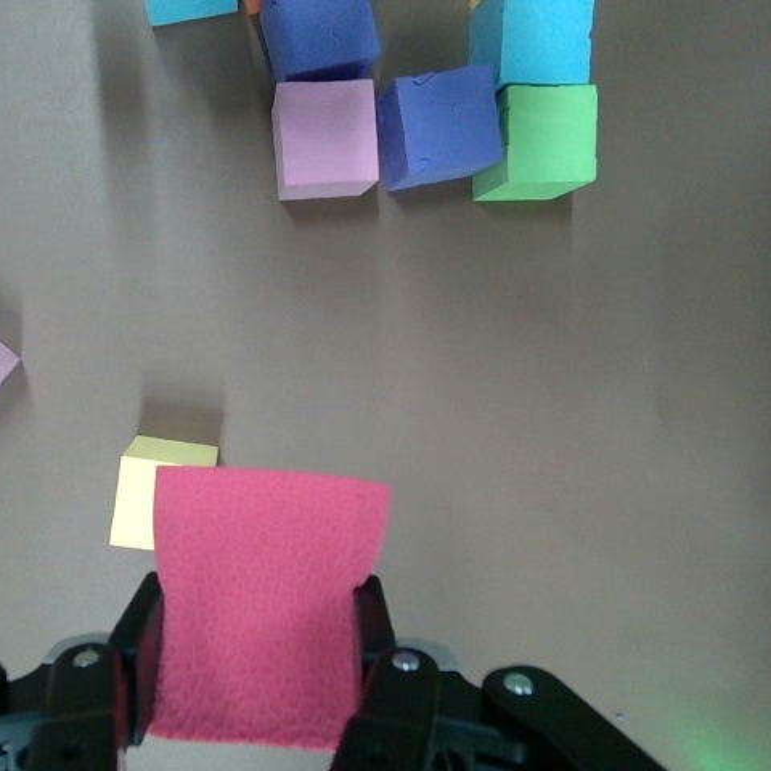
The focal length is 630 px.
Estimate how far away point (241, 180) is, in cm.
43.5
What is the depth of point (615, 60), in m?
0.45
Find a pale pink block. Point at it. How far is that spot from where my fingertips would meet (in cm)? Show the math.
Where the fingertips would meet: pixel (261, 628), depth ~ 16.4 cm
Pale pink block: pixel (325, 127), depth ~ 37.6 cm
Forward = object depth - fingertip depth = 37.6 - 16.4 = 21.2 cm
Right of the fingertips ~ 2.5 cm
Down from the fingertips ~ -22.3 cm
Total distance = sqrt(forward**2 + right**2 + down**2) = sqrt(21.2**2 + 2.5**2 + (-22.3)**2) = 30.9 cm
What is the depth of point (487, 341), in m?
0.47
